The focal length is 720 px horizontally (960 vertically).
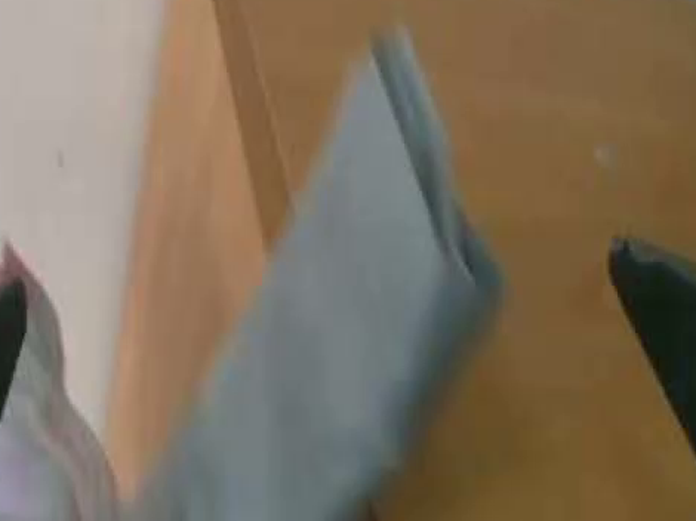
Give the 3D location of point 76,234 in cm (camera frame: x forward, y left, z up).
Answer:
(43.2, 16.8, 1.2)

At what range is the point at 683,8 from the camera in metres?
0.47

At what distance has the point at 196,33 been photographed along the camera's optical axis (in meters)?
0.32

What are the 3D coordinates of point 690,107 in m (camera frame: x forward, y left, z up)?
(0.380, -0.171, 0.059)

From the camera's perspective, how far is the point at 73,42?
369 mm

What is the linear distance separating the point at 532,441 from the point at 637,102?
0.20 m

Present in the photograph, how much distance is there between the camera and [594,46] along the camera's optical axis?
0.39 m

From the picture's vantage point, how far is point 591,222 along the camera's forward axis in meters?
0.28

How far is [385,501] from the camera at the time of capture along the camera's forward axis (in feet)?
0.57

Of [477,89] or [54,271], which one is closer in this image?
[477,89]

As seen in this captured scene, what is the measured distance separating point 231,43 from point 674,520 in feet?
0.62

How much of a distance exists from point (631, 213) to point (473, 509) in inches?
6.02

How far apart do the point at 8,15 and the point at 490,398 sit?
285 millimetres

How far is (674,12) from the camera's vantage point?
0.46m

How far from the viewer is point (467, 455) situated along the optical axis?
0.632ft

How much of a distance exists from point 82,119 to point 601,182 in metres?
0.27

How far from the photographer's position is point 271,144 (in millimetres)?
251

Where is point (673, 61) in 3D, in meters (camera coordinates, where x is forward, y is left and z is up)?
(0.409, -0.175, 0.082)

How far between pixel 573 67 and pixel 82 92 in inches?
10.18

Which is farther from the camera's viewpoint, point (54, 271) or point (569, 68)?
point (54, 271)
